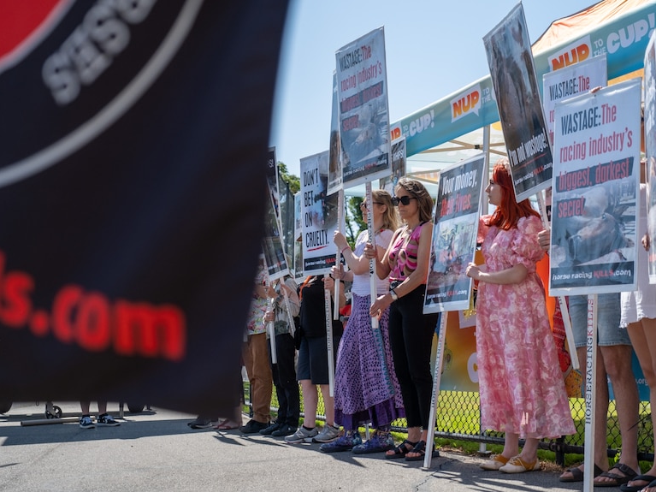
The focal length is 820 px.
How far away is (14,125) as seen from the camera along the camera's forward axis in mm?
1223

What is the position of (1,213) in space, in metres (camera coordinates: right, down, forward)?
(-0.48, -0.05, 1.20)

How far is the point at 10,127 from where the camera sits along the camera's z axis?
4.02ft

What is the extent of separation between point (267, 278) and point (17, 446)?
11.0 feet

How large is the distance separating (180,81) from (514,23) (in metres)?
4.51

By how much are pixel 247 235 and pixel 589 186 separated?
11.6 feet

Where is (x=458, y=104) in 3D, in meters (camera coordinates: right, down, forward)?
(1.23, -1.34, 7.72)

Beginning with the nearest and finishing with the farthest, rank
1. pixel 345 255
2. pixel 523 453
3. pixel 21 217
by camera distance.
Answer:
pixel 21 217 → pixel 523 453 → pixel 345 255

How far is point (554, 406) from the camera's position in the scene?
18.0ft

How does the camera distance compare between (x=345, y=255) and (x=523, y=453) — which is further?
(x=345, y=255)

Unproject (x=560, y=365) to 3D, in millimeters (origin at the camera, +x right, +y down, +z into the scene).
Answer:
(1661, 855, 5811)

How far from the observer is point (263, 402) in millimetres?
10224

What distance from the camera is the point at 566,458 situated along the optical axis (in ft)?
20.7

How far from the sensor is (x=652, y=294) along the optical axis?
4617 millimetres

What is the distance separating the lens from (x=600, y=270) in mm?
4237

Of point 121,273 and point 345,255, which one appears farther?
point 345,255

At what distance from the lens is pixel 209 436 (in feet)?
32.3

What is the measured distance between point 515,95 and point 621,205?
1.49m

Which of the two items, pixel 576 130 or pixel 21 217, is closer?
pixel 21 217

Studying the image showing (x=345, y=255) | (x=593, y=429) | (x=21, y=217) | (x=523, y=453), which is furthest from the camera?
(x=345, y=255)

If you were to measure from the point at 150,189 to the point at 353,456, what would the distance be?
6133mm

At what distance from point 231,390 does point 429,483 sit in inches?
180

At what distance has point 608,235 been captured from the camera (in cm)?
424
